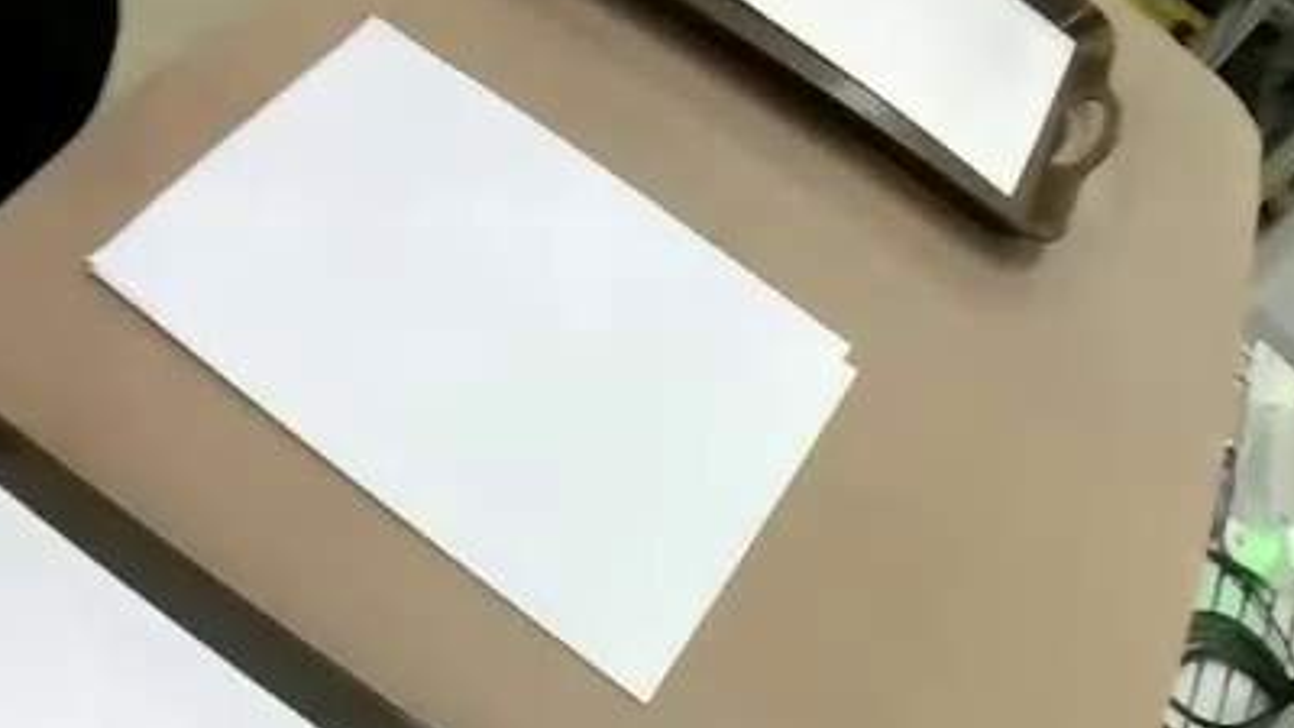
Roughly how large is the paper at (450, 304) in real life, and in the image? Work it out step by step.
Actual span ≈ 29.9 cm
Opposite edges: (227, 139), (755, 529)
Apparent span = √((755 - 227)² + (529 - 139)²) = 656 px
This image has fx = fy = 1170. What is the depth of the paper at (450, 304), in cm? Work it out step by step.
Depth = focal length · actual span / apparent span = 1170 · 29.9 / 656 = 53.3 cm
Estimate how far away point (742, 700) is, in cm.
47.5
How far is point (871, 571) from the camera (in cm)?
51.6
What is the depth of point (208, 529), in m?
0.443
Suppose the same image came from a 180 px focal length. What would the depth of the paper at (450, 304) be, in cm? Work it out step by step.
Depth = focal length · actual span / apparent span = 180 · 29.9 / 656 = 8.2 cm
